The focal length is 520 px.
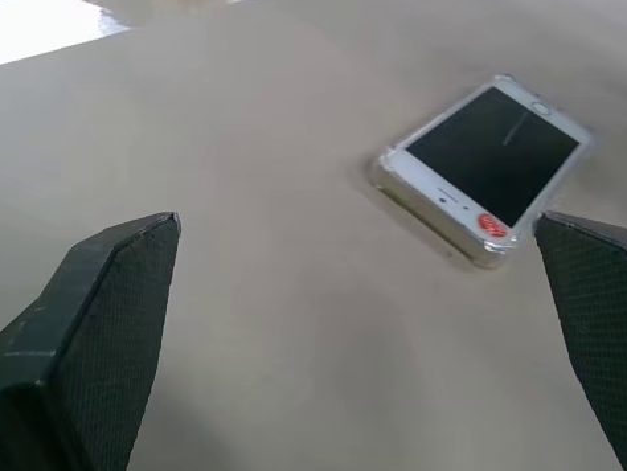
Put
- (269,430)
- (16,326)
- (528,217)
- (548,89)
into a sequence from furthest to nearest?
1. (548,89)
2. (528,217)
3. (269,430)
4. (16,326)

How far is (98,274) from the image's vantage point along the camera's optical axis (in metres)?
0.07

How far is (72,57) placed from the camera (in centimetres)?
16.9

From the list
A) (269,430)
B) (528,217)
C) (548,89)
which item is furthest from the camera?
(548,89)

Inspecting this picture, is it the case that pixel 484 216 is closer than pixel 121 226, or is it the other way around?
pixel 121 226

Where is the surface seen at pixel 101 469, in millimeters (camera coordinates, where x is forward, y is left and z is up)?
(67, 27, -30)

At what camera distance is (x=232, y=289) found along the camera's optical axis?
5.15 inches

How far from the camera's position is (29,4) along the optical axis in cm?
18.3

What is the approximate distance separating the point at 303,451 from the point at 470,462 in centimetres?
3.8

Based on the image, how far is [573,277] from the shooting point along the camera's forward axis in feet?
0.29

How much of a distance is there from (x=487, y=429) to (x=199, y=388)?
6.7 cm

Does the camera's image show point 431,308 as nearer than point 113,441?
No

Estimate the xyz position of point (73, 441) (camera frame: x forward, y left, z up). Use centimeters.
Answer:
(6.2, 2.8, -2.4)

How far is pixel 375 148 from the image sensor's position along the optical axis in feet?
0.62

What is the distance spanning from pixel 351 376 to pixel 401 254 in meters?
0.05

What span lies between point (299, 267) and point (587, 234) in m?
0.08

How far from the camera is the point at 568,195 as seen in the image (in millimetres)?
207

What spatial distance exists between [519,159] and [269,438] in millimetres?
154

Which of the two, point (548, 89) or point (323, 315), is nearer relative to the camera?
point (323, 315)

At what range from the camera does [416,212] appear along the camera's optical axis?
7.04 inches

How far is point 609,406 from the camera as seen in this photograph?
0.08m

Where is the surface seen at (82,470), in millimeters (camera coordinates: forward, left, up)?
(65, 28, -29)

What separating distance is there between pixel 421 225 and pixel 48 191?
0.367ft
